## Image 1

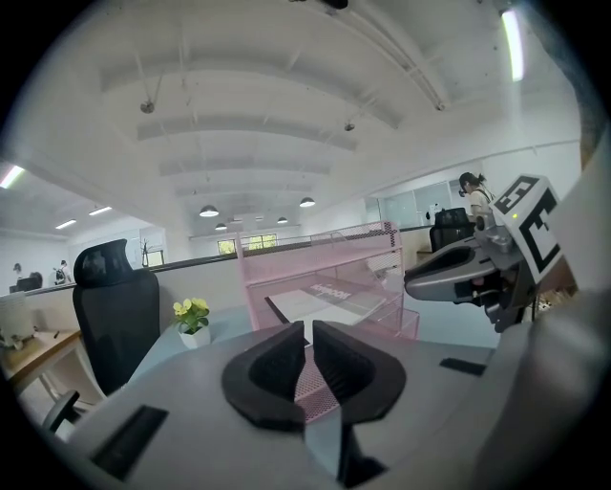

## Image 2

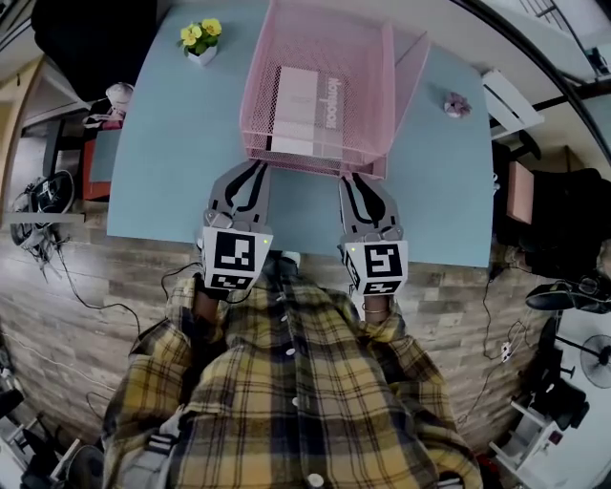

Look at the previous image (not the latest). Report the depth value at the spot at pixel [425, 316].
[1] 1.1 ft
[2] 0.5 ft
1
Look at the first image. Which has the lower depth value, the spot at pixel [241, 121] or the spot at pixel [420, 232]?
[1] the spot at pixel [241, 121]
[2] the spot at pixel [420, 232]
2
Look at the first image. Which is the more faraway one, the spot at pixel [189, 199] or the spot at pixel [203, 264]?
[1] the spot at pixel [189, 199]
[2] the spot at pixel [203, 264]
1
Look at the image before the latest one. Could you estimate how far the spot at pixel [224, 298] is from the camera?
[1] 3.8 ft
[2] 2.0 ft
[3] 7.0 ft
2
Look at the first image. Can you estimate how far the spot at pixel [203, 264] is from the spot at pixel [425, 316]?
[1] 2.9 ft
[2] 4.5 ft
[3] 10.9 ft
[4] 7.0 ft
1
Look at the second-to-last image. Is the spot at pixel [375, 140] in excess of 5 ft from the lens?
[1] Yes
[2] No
1
